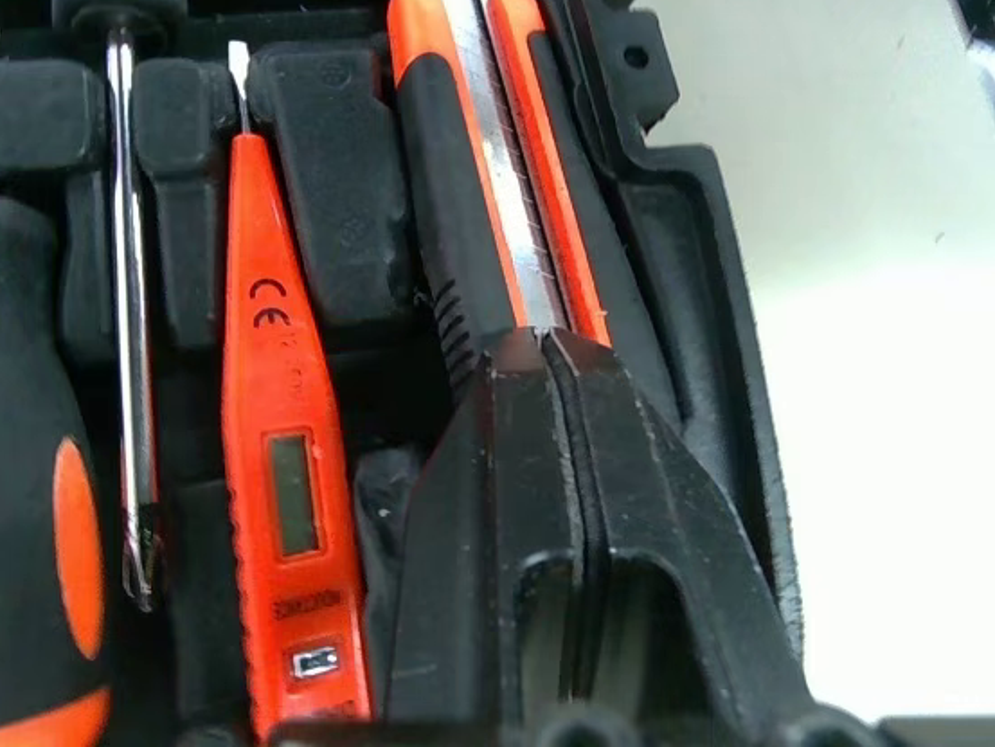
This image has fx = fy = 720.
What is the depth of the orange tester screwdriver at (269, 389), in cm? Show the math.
True span ≈ 1.5 cm
Opposite edges: (223, 394), (329, 383)
Span in pixels = √((329 − 223)² + (394 − 383)²) = 107 px
Depth = focal length × true span ÷ span in pixels = 720 × 1.5 ÷ 107 = 10.1 cm
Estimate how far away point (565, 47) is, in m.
0.13
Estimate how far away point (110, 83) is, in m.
0.12
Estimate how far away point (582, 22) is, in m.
0.13
